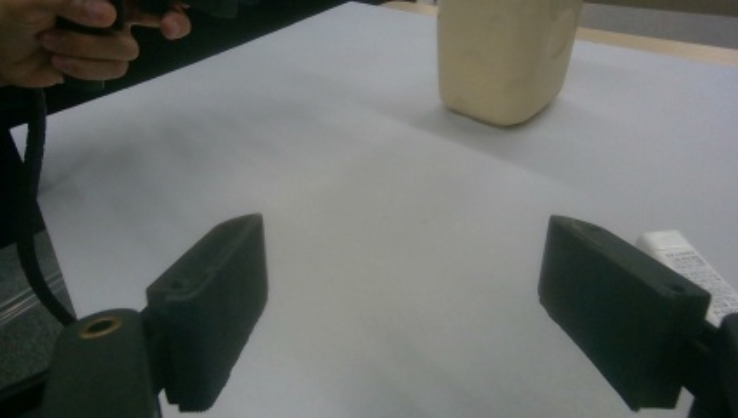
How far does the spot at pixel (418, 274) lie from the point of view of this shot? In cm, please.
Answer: ~20.8 cm
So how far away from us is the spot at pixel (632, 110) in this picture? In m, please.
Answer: ~0.297 m
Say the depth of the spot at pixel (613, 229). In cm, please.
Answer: ~21.4 cm
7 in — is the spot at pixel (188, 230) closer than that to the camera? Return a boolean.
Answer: False
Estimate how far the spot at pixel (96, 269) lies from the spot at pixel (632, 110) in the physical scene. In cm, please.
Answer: ~40.6 cm
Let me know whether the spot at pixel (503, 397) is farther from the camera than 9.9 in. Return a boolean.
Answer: False
